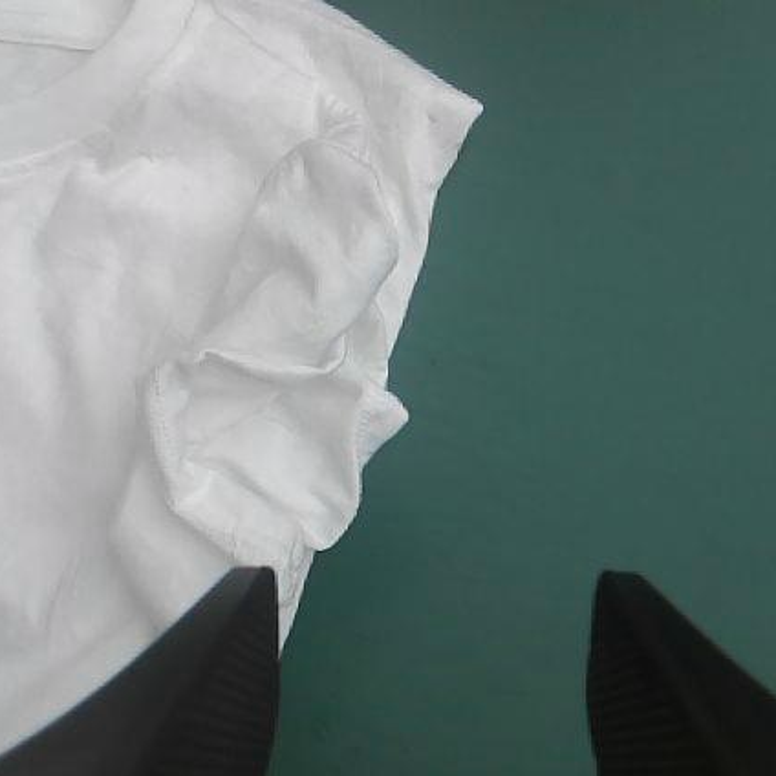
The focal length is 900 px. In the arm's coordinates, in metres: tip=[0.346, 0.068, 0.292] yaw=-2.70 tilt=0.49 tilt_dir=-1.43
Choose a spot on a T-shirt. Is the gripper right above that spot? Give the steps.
T-shirt: pixel (8, 366)
Spot straight below the gripper: (336, 546)
Error right in the picture ~ -0.113 m
Error up in the picture ~ 0.059 m
Picture right, in the arm's axes = (cos(yaw), sin(yaw)) = (cos(-2.70), sin(-2.70)) = (-0.904, -0.427)
Picture up, in the arm's axes = (-sin(yaw), cos(yaw)) = (0.427, -0.904)
Move = error right * picture right + error up * picture up = -0.113 * (-0.904, -0.427) + 0.059 * (0.427, -0.904) = (0.127, -0.005) m
New position = tip + move = (0.346, 0.068) + (0.127, -0.005) = (0.473, 0.063) m
Length of the move = sqrt(0.127**2 + (-0.005)**2) = 0.127 m
Lined up (within 0.02 m)? 0.127 >= 0.02, so no
